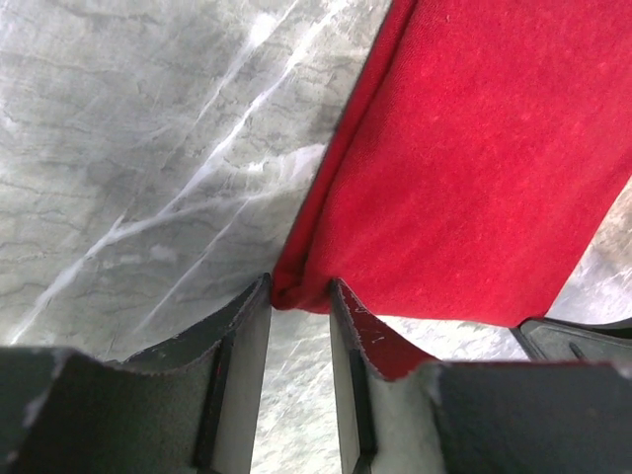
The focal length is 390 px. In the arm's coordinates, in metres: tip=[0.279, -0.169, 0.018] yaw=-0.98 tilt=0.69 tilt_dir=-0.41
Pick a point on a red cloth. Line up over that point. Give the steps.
Red cloth: pixel (477, 165)
Where the gripper would land: (292, 278)
Offset right in the picture ≈ 0.093 m
Offset up in the picture ≈ 0.031 m
Picture right, in the arm's axes = (cos(yaw), sin(yaw)) = (cos(-0.98), sin(-0.98)) = (0.557, -0.830)
Picture up, in the arm's axes = (-sin(yaw), cos(yaw)) = (0.830, 0.557)
Move = offset right · picture right + offset up · picture up = 0.093 · (0.557, -0.830) + 0.031 · (0.830, 0.557) = (0.078, -0.060) m
New position = tip + move = (0.279, -0.169) + (0.078, -0.060) = (0.357, -0.229) m
Distance to move = √(0.078² + (-0.060)²) = 0.098 m
Lined up before the move (within 0.02 m)? 0.098 ≥ 0.02, so no
